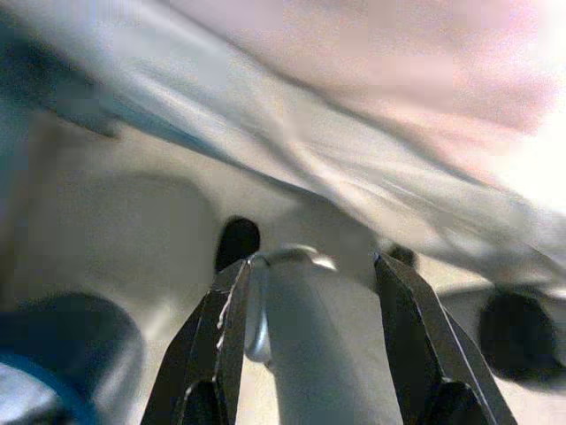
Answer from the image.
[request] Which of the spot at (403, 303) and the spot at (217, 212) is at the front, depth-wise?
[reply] The spot at (403, 303)
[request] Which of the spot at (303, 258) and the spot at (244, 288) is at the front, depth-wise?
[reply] The spot at (244, 288)
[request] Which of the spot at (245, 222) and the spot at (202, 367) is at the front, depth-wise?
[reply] The spot at (202, 367)
